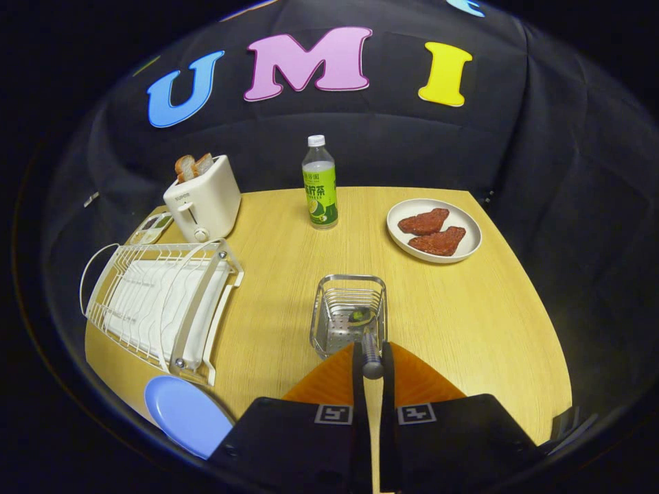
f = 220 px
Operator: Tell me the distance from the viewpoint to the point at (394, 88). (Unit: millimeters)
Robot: Around 459mm.
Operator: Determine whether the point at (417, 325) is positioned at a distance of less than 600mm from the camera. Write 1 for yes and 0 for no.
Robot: 1
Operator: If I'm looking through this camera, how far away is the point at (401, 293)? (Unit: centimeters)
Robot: Roughly 32.1cm from the viewpoint.
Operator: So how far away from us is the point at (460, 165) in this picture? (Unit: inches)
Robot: Around 24.9in.
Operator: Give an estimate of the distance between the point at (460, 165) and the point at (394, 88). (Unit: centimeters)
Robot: Estimated: 38.5cm.
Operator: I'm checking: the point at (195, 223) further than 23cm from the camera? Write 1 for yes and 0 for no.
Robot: 1
